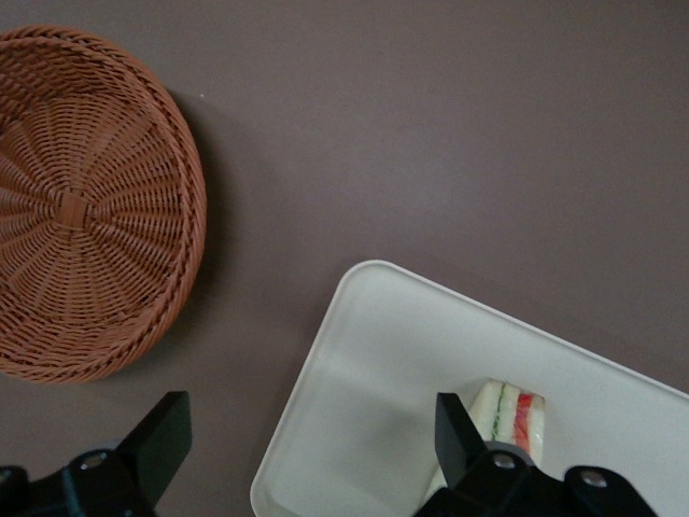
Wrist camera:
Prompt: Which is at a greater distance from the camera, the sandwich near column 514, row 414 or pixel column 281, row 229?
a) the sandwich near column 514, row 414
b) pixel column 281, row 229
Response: b) pixel column 281, row 229

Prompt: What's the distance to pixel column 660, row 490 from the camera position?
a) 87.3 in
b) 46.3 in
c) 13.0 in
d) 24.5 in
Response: c) 13.0 in

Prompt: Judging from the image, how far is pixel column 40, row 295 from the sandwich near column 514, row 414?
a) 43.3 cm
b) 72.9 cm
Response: a) 43.3 cm

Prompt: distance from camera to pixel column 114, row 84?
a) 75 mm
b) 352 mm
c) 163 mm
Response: b) 352 mm

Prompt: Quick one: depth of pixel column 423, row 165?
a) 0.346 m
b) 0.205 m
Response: a) 0.346 m

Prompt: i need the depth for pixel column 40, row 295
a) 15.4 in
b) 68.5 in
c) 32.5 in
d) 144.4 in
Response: a) 15.4 in

